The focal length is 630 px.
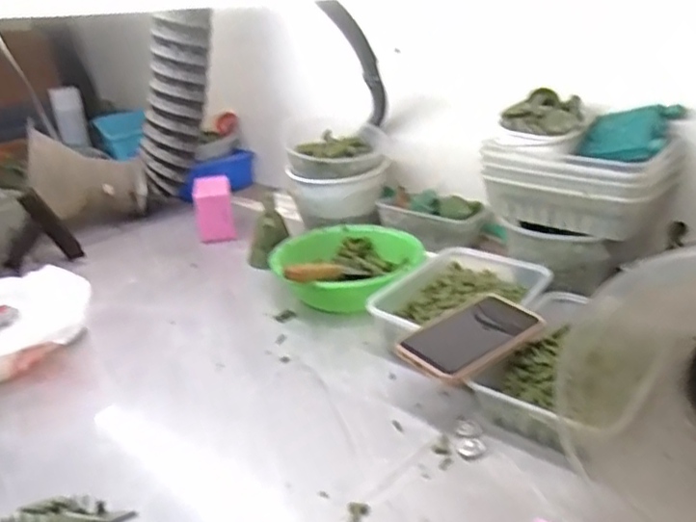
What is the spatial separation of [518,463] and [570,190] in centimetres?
33.5

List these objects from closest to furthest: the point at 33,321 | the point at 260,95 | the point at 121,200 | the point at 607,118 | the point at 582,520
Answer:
the point at 582,520, the point at 33,321, the point at 607,118, the point at 121,200, the point at 260,95

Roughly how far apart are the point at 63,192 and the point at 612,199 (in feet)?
2.87

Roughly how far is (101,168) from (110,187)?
0.04 metres

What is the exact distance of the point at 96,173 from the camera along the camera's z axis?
1.10 m

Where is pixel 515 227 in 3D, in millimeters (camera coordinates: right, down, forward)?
(217, -43, 816)

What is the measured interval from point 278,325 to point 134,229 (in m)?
0.51

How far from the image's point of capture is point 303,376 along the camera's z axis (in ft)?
2.30

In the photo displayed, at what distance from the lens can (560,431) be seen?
1.636ft

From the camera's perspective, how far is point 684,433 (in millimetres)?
513

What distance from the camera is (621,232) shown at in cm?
72.8

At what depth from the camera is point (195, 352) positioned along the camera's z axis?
2.495 ft

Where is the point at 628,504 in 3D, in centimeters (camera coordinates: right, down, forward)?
(21.2, 18.4, 47.7)

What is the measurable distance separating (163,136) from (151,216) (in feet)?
0.50

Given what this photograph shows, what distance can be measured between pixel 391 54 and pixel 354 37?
0.747 ft

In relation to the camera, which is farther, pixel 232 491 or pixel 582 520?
pixel 232 491

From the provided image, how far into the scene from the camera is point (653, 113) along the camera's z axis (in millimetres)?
745

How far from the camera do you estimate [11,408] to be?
69.1 cm

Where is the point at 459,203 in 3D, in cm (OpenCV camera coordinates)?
(16.8, -8.7, 95.4)

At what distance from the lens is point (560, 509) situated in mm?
496

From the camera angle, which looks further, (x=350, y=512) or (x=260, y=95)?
(x=260, y=95)

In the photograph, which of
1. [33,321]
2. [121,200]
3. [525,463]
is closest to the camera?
[525,463]

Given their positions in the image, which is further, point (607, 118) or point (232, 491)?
point (607, 118)
